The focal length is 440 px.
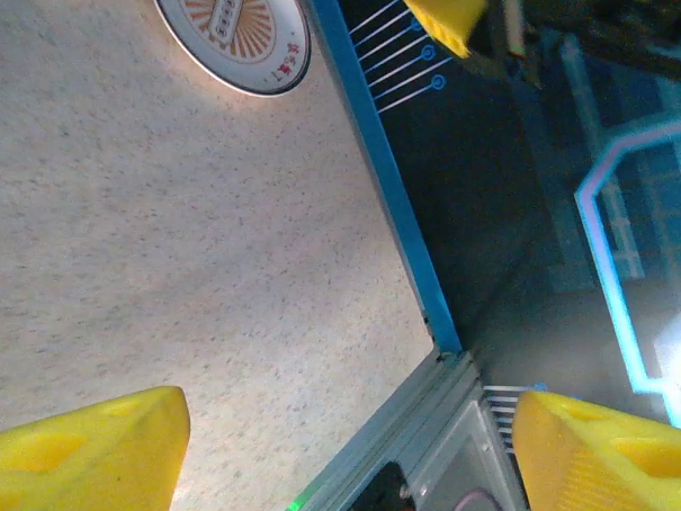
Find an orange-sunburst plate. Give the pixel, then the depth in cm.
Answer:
[233, 28], 42.7 cm

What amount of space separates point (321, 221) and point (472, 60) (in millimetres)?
266

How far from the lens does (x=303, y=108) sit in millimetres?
487

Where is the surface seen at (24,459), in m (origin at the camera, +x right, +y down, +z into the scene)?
(-0.049, 0.032, 0.068)

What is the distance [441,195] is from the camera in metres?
0.58

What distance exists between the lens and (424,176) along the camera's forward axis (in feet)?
1.92

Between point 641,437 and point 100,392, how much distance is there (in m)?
0.32

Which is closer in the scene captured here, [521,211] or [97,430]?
[97,430]

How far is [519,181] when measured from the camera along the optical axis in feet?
1.67

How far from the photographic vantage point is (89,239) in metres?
0.31

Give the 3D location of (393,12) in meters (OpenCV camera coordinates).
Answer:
(0.065, -0.299, 0.533)

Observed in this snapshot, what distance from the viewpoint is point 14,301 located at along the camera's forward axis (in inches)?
10.90

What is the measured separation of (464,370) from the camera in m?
0.62

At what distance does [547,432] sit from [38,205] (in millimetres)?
331

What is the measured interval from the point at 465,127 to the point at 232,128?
10.99 inches

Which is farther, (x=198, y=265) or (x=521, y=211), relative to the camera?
(x=521, y=211)

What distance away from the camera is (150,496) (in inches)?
3.09

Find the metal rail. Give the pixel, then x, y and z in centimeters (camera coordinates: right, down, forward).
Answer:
(433, 411), at (11.9, 19.8, 55.5)

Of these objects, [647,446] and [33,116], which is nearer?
[647,446]
